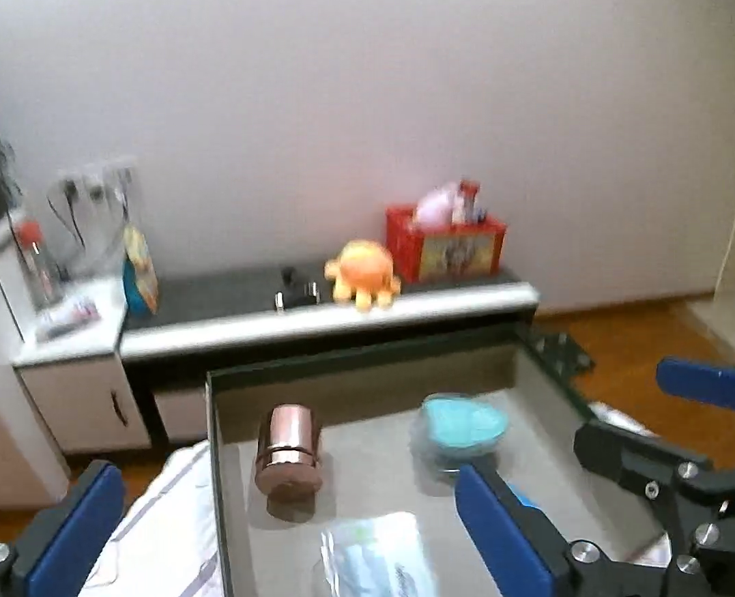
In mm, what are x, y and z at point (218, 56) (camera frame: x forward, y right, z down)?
(950, -361, -667)

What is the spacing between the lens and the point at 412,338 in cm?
112.3

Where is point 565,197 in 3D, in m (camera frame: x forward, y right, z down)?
(1.556, 0.819, -0.421)

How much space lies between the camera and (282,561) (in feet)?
0.731

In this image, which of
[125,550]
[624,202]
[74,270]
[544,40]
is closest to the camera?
[125,550]

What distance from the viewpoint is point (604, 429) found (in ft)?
0.402

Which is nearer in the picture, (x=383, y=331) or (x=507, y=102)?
(x=383, y=331)

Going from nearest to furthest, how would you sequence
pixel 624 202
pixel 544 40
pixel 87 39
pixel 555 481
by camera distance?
pixel 555 481
pixel 87 39
pixel 544 40
pixel 624 202

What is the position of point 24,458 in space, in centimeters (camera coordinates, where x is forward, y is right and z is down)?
(72.7, -83.4, 38.3)

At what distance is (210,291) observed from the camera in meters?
1.141

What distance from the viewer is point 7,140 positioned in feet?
2.663

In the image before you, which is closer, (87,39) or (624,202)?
(87,39)

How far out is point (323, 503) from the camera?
0.264 meters

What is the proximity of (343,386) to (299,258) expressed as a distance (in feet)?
3.360

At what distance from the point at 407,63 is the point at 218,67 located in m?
0.546

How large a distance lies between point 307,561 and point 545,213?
1.615m

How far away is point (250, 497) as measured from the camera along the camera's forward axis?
0.859 feet

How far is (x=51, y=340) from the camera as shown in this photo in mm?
839

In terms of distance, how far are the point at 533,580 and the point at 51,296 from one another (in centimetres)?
128.0

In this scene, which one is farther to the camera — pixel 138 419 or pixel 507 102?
pixel 507 102

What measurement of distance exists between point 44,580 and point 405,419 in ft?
1.023

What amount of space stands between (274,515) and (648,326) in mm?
2345

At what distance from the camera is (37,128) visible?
84.0 cm
